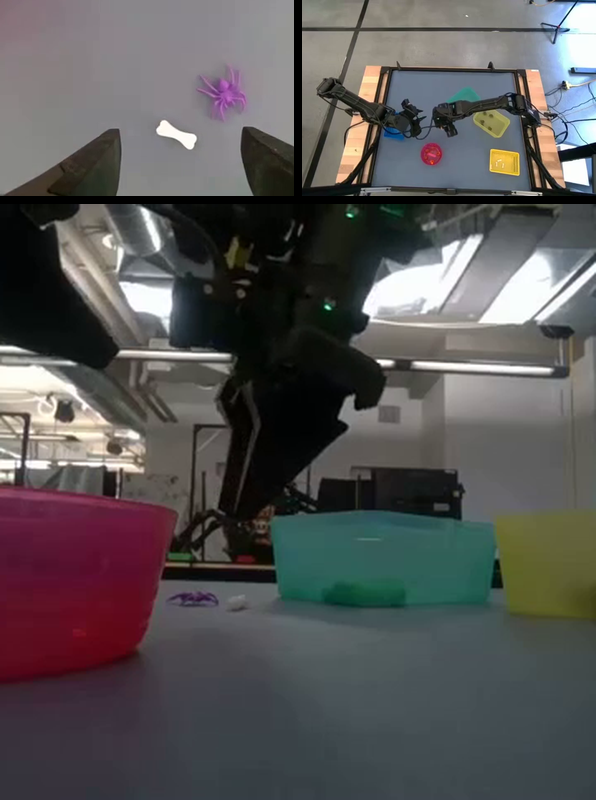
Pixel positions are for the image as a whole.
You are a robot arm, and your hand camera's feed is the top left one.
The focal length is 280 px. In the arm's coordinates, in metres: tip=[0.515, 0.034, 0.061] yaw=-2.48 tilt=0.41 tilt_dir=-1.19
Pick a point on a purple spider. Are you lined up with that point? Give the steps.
Purple spider: at (224, 93)
Where the gripper would land: (158, 130)
Error right in the image ~ 0.041 m
Error up in the image ~ 0.023 m
Image right, in the arm's axes = (cos(yaw), sin(yaw)) = (cos(-2.48), sin(-2.48)) = (-0.789, -0.614)
Image up, in the arm's axes = (-sin(yaw), cos(yaw)) = (0.614, -0.789)
Move = error right * image right + error up * image up = 0.041 * (-0.789, -0.614) + 0.023 * (0.614, -0.789) = (-0.018, -0.043) m
Goal = tip + move = (0.515, 0.034) + (-0.018, -0.043) = (0.497, -0.009) m
Length of the move = sqrt((-0.018)**2 + (-0.043)**2) = 0.047 m
Lined up (within 0.02 m)? 0.047 >= 0.02, so no
